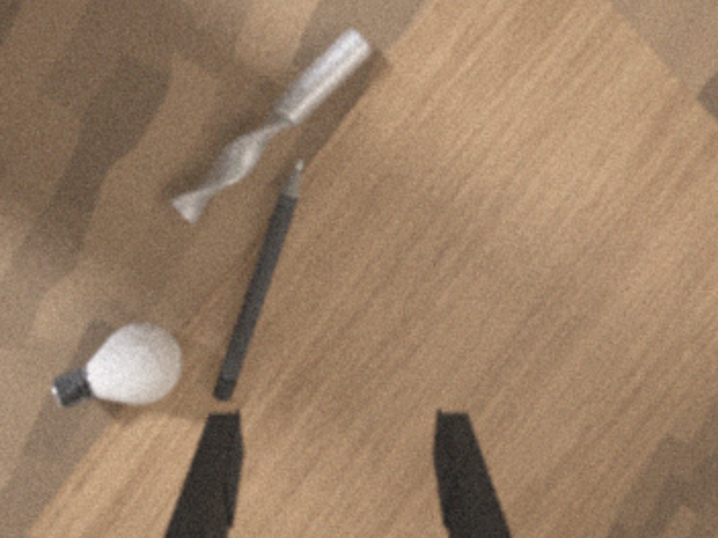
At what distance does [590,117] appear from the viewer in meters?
0.267

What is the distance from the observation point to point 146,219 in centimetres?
23.0

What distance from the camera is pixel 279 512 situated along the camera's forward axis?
0.274 m

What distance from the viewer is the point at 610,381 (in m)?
0.304

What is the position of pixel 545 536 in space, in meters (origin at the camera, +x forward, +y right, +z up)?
(0.317, 0.084, -0.120)

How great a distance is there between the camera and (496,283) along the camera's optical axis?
10.80 inches

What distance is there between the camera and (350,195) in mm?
247

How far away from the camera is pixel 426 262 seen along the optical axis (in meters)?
0.263

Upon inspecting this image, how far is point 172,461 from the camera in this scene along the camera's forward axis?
25.5 centimetres

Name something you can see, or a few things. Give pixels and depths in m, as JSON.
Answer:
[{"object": "bulb", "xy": [123, 369], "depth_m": 0.215}, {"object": "pen", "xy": [258, 287], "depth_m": 0.239}]
